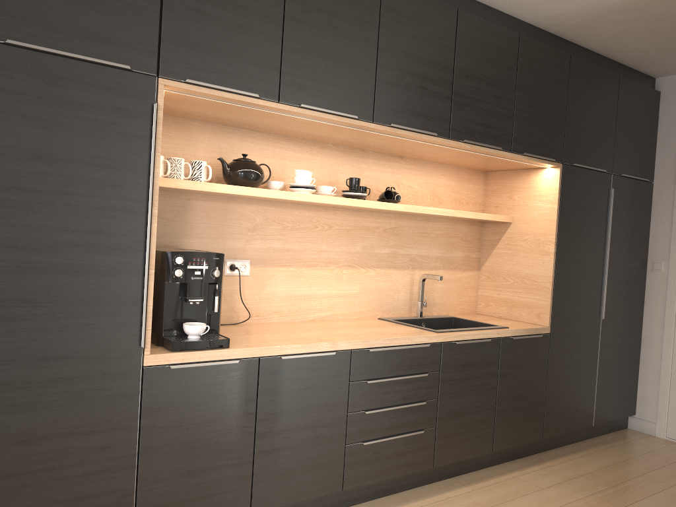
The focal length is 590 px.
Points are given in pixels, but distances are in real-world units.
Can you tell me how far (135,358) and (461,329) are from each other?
1867 millimetres

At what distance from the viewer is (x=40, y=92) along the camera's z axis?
1.96 metres

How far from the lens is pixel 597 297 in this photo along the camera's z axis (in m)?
4.08

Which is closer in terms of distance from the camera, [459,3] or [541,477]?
[459,3]

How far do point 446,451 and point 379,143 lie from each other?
175 centimetres

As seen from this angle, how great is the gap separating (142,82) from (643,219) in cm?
377

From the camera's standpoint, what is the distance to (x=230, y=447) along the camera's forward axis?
2.46 meters

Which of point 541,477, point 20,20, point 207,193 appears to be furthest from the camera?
point 541,477

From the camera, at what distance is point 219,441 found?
243cm

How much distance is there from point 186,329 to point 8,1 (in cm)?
131

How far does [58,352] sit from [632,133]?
3.98 metres

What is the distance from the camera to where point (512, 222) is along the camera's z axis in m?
4.01

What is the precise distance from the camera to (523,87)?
346 cm

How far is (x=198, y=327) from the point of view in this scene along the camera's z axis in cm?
240

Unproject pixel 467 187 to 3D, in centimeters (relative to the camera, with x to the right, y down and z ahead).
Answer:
(90, -46, 410)

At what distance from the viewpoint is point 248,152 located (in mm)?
3081

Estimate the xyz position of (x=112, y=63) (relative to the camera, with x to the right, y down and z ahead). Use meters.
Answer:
(-0.80, -0.67, 2.07)

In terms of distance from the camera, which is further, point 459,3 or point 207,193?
point 459,3

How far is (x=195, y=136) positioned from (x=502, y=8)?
1887mm

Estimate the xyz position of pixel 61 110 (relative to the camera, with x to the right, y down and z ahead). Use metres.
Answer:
(-0.94, -0.49, 2.00)

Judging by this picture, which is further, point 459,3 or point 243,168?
point 459,3

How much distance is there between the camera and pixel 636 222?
4.33 m

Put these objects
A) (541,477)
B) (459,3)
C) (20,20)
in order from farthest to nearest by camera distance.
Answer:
(541,477) → (459,3) → (20,20)
